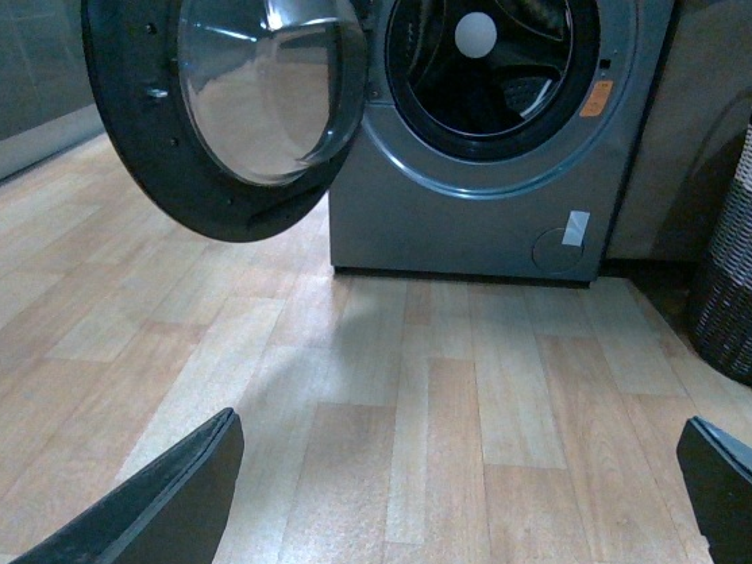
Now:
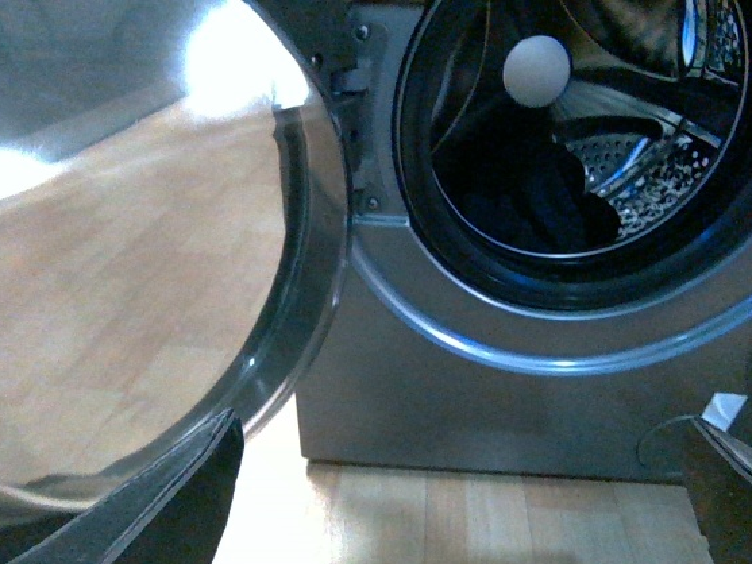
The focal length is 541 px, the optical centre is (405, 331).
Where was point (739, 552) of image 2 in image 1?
on the gripper
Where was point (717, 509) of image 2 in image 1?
on the gripper
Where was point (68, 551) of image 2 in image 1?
on the gripper
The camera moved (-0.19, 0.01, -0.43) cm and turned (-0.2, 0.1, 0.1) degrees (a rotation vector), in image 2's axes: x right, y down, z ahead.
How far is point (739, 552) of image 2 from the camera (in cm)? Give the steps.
Match in image 1: it moves with the camera, so can't triangulate
Estimated depth ≈ 8.4 cm
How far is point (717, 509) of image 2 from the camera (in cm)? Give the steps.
Match in image 1: it moves with the camera, so can't triangulate
Estimated depth ≈ 8.8 cm
